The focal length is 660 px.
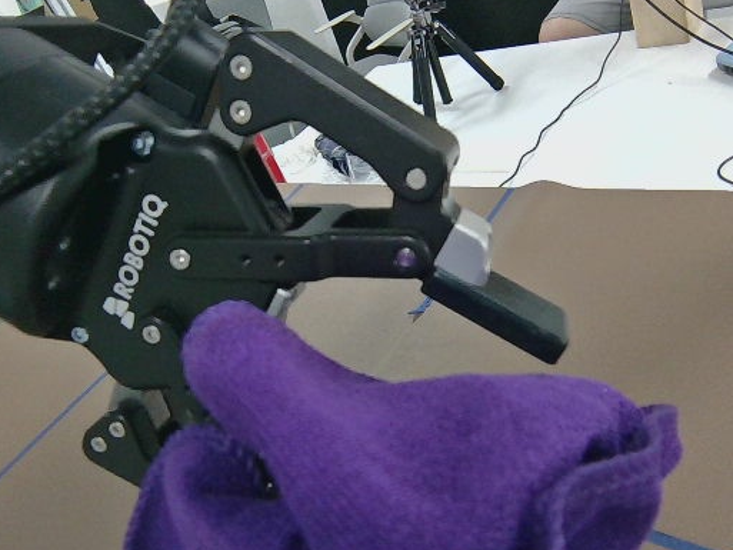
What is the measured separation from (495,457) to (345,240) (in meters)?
0.072

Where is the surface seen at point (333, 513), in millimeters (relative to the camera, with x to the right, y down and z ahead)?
(-6, 42, 117)

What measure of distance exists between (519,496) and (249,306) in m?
0.064

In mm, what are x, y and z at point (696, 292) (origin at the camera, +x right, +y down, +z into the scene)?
(301, 16, 607)

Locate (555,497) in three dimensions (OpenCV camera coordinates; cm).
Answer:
(3.3, 3.9, 11.7)

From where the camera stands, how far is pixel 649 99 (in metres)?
1.109

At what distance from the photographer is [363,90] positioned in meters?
0.176

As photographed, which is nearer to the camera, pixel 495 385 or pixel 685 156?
pixel 495 385

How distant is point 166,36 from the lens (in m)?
0.162

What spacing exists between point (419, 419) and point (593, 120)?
1107mm

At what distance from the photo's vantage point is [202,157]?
16.8 cm

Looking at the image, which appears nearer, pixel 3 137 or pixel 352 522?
pixel 352 522

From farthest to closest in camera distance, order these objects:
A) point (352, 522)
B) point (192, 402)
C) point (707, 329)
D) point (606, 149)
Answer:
point (606, 149), point (707, 329), point (192, 402), point (352, 522)

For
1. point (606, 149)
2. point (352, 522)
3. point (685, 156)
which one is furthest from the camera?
point (606, 149)

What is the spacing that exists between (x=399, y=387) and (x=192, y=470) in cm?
4.6

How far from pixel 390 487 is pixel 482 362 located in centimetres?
53.8

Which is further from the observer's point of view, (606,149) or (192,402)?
(606,149)

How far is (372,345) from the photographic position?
0.725 metres

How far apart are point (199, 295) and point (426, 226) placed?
0.065m

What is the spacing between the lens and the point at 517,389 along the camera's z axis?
131 millimetres

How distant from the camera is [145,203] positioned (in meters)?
0.175

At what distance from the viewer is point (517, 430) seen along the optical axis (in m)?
0.123

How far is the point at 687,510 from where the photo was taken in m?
0.458
